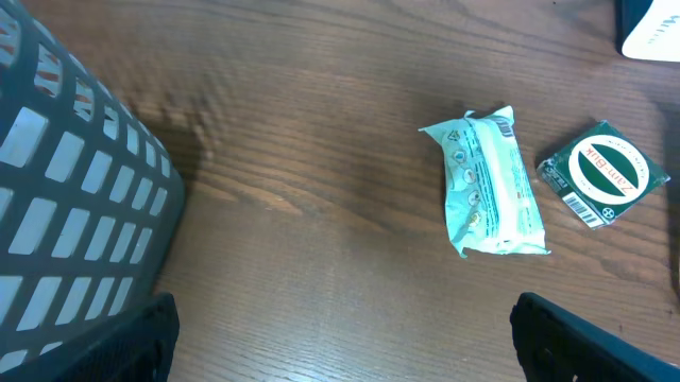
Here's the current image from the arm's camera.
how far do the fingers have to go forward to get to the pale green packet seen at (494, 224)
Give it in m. The pale green packet seen at (494, 224) is 0.141 m ahead.
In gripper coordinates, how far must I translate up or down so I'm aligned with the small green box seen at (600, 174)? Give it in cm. The up/down move of the end effector in its own frame that lines it up with the small green box seen at (600, 174) is 3.0 cm down.
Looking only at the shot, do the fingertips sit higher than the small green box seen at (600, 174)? No.
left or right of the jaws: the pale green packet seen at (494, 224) Should be right.
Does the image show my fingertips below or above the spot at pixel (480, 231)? The fingertips appear below the spot at pixel (480, 231) in the image.
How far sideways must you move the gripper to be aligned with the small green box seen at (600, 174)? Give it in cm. Maybe 19.6 cm right.
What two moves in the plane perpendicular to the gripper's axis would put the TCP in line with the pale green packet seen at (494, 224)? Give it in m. The in-plane displacement from the gripper axis to the pale green packet seen at (494, 224) amounts to 0.109 m right and 0.058 m down.
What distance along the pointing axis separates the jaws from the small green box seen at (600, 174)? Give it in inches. 6.7 in ahead.
